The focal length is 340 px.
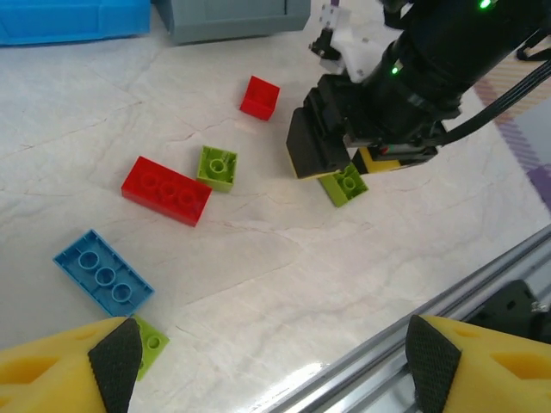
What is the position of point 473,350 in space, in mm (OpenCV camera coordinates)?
(41, 29, 68)

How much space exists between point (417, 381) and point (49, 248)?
0.255 m

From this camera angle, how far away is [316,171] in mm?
263

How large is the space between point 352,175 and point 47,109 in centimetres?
27.8

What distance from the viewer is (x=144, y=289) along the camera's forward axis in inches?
9.36

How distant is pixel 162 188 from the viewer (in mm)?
268

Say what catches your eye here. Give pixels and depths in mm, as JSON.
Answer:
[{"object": "blue brick", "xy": [103, 271], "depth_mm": 233}, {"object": "long red brick", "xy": [165, 190], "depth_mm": 269}, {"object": "lime square", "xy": [217, 166], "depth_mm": 297}]

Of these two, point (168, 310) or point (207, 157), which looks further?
point (207, 157)

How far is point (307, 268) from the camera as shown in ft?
1.020

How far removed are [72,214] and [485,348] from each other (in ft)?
0.896

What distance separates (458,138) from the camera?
0.249 m

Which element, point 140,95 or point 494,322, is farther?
point 494,322

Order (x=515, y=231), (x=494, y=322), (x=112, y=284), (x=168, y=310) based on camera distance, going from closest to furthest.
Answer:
(x=112, y=284)
(x=168, y=310)
(x=494, y=322)
(x=515, y=231)

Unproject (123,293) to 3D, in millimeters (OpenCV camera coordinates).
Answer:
(-102, 60, 234)

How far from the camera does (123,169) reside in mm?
283

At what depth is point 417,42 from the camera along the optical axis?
7.82 inches

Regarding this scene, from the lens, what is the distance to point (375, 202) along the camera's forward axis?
366mm

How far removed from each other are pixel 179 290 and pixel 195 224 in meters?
0.053
